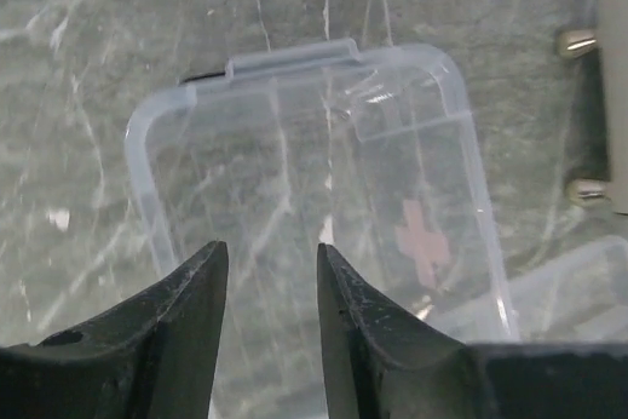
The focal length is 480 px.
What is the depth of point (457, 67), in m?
0.376
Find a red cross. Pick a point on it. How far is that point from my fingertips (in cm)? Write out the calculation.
Where the fingertips would meet: pixel (294, 256), depth ≈ 14.9 cm
Red cross: pixel (427, 247), depth ≈ 36.6 cm
Ahead = object depth − fingertip depth = 36.6 − 14.9 = 21.7 cm
Right of the fingertips ≈ 10.5 cm
Down from the fingertips ≈ 2.0 cm
Distance = √(ahead² + right² + down²) = √(21.7² + 10.5² + 2.0²) = 24.2 cm
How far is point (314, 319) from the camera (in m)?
0.340
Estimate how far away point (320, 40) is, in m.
0.344
